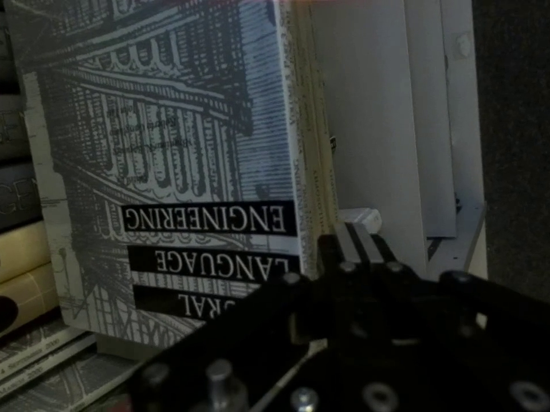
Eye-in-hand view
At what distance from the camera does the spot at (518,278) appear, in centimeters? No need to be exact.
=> Around 124 cm.
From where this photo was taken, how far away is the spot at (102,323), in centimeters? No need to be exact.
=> Its depth is about 23 cm.
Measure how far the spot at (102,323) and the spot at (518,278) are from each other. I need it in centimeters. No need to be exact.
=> That's roughly 134 cm.
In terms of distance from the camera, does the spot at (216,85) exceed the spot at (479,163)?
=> no
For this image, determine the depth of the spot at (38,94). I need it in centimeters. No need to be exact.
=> It's about 22 cm away.
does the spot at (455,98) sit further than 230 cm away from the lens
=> no
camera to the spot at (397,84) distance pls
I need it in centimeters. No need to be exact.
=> About 55 cm.
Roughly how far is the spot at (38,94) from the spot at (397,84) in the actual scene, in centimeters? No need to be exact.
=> Looks like 46 cm.
